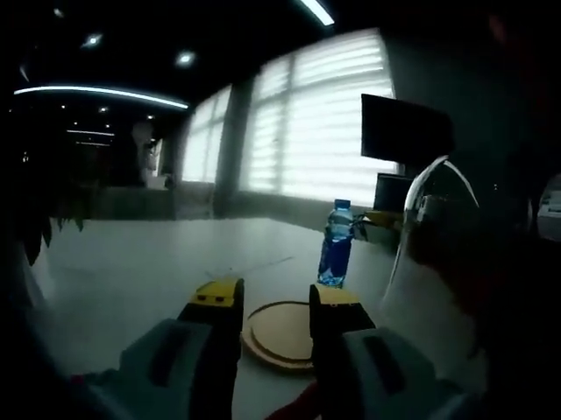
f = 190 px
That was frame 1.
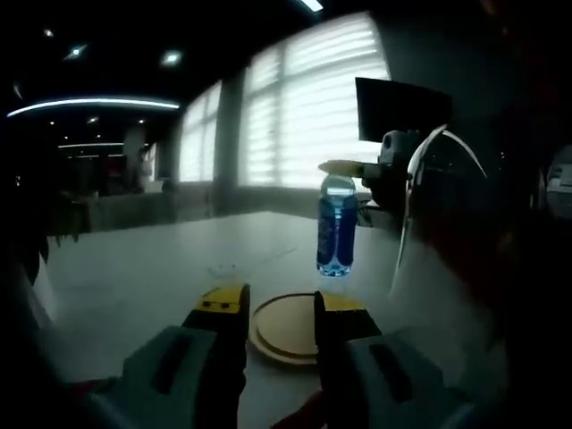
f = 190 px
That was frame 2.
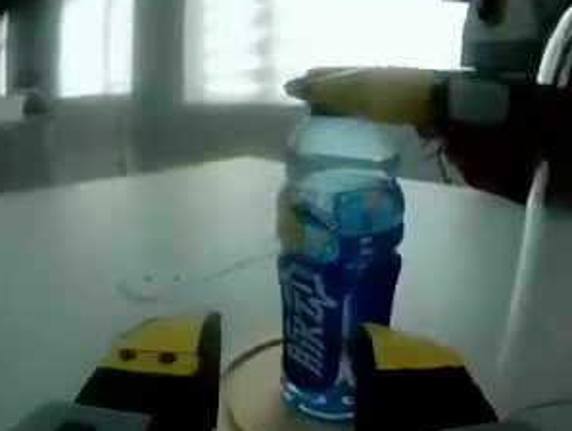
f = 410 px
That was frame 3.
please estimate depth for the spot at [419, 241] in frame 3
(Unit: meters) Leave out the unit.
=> 0.585
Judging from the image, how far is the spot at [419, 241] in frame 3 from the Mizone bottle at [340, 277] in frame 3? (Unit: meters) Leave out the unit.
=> 0.418
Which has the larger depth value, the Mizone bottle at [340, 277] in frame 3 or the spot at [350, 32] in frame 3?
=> spot at [350, 32] in frame 3
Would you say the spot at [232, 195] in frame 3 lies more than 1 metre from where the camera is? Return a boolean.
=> false
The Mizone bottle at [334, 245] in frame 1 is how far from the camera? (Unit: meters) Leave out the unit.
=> 0.413
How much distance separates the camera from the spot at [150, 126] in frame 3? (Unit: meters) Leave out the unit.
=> 2.475
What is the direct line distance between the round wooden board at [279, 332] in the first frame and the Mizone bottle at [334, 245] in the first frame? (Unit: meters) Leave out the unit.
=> 0.243
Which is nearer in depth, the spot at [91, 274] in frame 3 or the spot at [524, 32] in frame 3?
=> spot at [524, 32] in frame 3
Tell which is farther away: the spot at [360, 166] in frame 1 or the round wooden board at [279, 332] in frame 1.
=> spot at [360, 166] in frame 1
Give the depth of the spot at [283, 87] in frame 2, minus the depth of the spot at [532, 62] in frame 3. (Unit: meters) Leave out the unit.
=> 1.516
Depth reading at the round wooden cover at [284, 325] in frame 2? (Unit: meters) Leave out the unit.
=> 0.234
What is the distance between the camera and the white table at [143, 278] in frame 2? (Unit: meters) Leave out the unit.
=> 0.326
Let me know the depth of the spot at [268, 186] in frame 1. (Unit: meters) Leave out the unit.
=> 1.986
